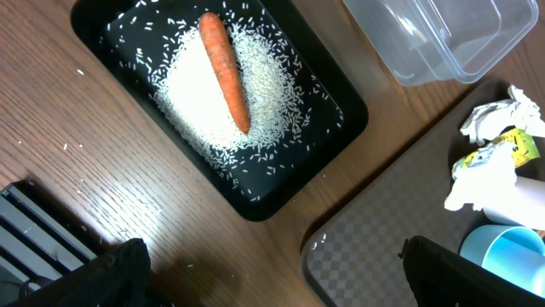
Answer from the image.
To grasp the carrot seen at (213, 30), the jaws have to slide left.
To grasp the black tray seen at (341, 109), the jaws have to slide right.
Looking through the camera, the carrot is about twenty-eight centimetres away.
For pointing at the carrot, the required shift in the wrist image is up.
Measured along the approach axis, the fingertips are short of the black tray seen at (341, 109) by twenty-six centimetres.
